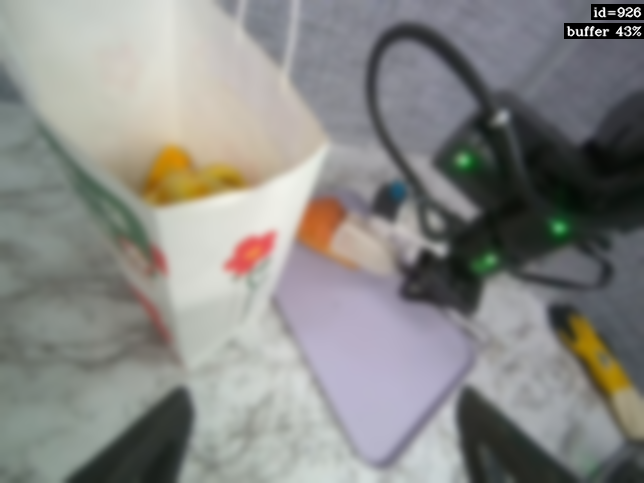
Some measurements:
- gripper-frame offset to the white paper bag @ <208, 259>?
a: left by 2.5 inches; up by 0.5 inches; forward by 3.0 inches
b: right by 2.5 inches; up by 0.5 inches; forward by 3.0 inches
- a
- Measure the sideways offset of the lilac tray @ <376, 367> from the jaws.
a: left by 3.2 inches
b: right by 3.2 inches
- b
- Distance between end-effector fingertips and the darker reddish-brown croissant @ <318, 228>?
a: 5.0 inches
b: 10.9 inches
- b
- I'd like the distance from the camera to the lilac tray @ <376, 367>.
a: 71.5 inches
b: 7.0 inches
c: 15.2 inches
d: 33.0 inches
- c
